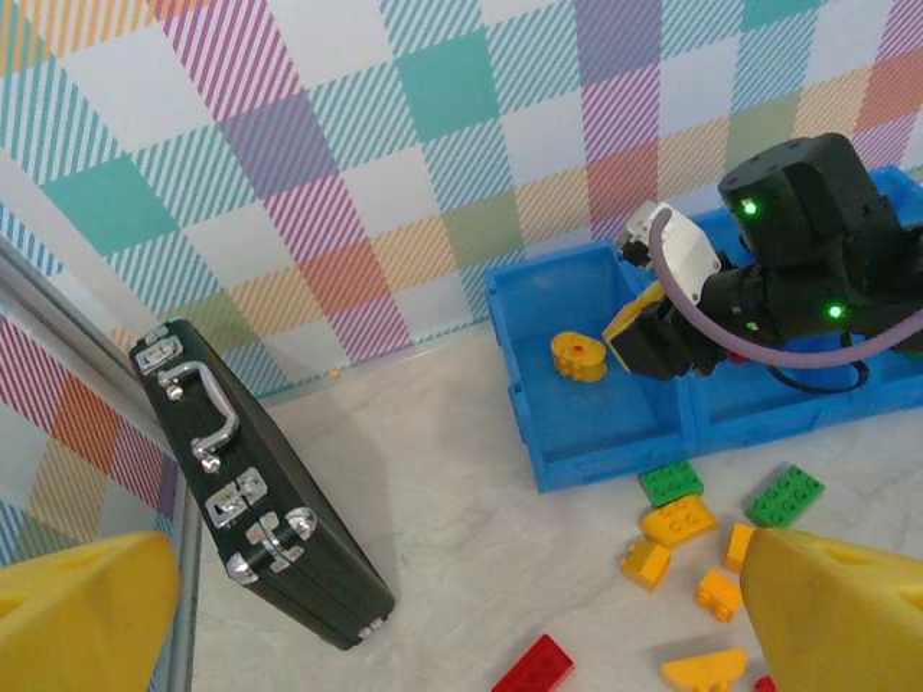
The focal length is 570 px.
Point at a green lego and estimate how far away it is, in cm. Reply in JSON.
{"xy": [793, 493], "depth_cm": 50.1}
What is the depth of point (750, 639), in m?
0.453
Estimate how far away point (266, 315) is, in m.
0.685
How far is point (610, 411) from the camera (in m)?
0.617
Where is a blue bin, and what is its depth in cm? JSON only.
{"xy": [616, 426], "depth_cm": 60.4}
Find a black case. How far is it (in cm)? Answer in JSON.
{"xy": [280, 537], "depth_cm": 36.9}
